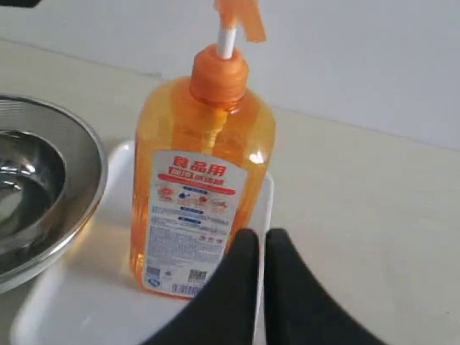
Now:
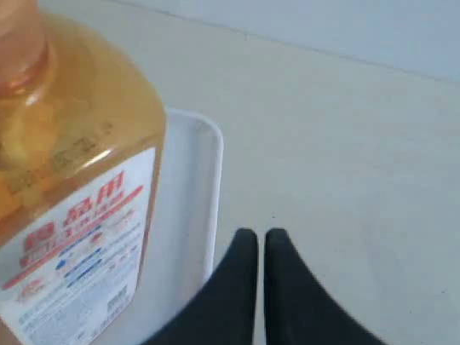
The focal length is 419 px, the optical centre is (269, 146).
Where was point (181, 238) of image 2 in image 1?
hidden
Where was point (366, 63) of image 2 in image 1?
[392, 137]
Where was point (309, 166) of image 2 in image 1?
[340, 211]
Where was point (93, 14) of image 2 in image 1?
hidden
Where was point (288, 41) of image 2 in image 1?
[328, 119]
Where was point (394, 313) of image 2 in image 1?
[403, 324]
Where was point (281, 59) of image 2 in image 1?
[322, 132]
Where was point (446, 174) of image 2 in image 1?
[456, 226]
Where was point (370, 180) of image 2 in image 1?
[389, 225]
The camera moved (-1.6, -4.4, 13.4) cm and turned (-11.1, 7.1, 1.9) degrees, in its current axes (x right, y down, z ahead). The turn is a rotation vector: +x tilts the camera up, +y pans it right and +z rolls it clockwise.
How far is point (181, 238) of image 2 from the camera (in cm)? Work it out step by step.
Same point in image 1: hidden, so can't triangulate
Depth by eye: about 32.9 cm
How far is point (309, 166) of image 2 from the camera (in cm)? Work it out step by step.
Same point in image 1: (340, 211)
Lens distortion: small
Corrected for the turn = (340, 211) rotated by (11.1, -7.1, -1.9) degrees = (288, 127)
Parallax in y = 127 - 166 = -39 px
Pixels from centre = 127 - 146 = -19 px
Depth = (focal length * move down - pixels from centre * move ahead) / parallax = (419 * (-4.4) - (-19) * 13.4) / (-39) = (-1843.6 - (-254.6)) / (-39) = -1589 / (-39) = 40.7 cm
